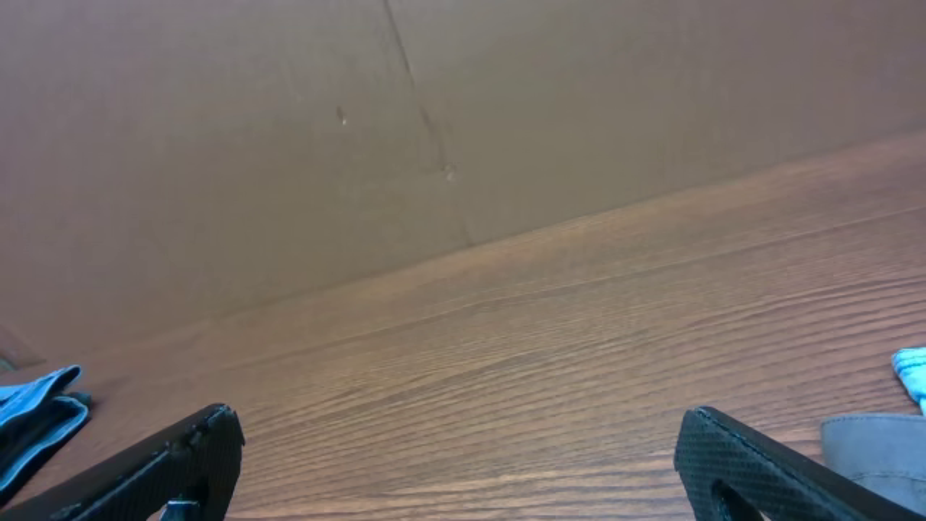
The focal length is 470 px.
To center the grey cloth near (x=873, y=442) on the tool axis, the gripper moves 201 mm to the right and 104 mm down.
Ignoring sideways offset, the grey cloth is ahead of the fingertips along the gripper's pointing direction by 99 mm.
